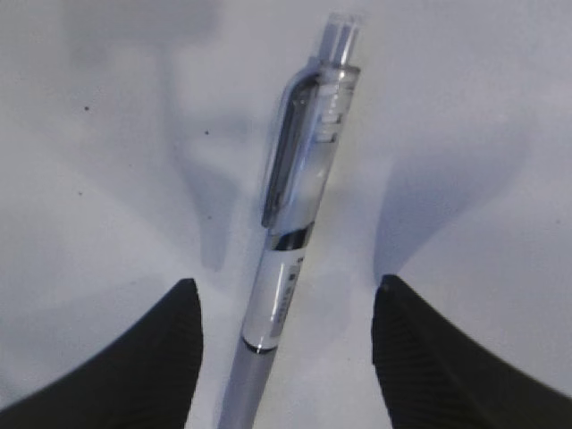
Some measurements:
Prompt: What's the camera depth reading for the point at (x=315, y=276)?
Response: Approximately 134 mm

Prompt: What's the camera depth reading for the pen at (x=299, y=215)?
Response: Approximately 119 mm

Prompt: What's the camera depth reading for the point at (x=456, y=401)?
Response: Approximately 68 mm

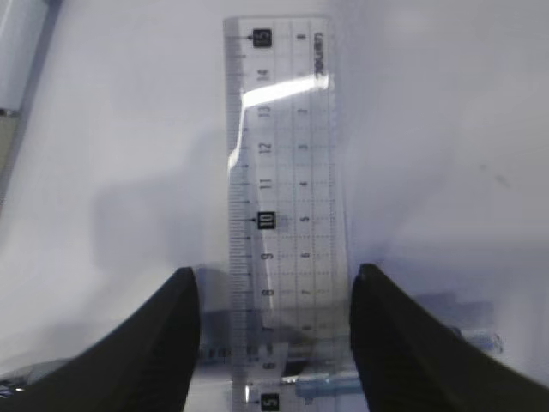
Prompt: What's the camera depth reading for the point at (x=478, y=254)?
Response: Approximately 127 mm

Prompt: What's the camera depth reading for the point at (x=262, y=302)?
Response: Approximately 122 mm

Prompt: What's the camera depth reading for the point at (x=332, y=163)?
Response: Approximately 122 mm

